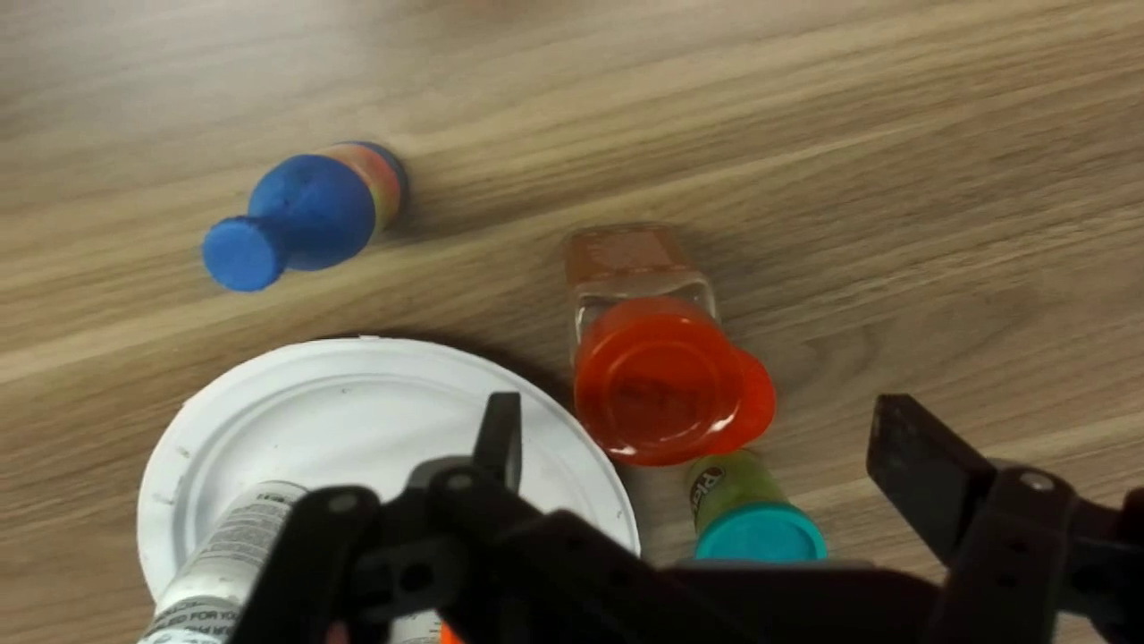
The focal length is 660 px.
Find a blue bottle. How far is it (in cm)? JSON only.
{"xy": [309, 210], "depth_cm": 17.2}
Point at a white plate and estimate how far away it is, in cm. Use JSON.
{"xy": [384, 385], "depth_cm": 27.4}
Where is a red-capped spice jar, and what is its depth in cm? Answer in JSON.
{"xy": [657, 385], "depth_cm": 16.6}
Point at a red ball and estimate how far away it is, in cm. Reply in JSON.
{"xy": [757, 402], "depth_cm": 24.2}
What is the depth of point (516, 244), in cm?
26.1
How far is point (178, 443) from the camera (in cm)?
26.6
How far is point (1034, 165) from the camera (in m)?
0.26
